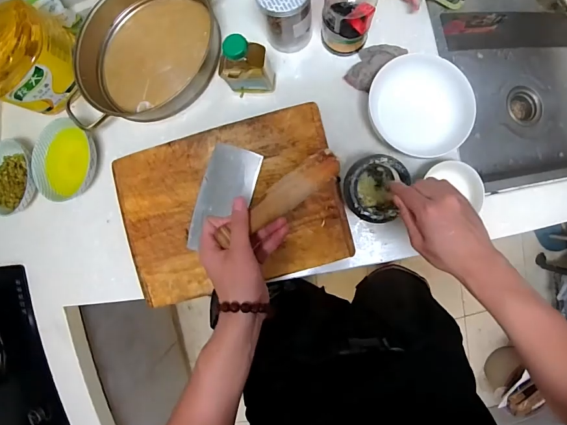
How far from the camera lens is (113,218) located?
0.729m

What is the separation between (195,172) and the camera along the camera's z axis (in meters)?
0.682

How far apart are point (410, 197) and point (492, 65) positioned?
2.151ft

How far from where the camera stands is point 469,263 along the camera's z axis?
399 millimetres

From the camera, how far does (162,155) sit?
2.240ft

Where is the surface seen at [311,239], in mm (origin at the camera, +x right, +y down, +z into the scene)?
(46, 45, 667)

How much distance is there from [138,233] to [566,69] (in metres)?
1.131

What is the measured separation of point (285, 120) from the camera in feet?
2.191

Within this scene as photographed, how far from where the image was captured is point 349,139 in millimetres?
678

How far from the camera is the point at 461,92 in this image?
58.0 cm

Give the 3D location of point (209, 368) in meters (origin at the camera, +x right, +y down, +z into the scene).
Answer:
(-0.083, 0.163, 0.398)

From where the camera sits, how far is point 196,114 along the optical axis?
71.5 cm

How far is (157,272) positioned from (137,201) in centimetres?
12.9

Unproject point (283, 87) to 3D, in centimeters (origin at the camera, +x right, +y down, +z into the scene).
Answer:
(-0.5, -22.5, 70.0)

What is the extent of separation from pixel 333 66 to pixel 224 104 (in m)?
0.208

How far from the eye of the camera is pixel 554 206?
0.623 meters

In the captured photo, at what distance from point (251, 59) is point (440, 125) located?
1.057 feet

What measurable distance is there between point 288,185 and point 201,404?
10.50 inches
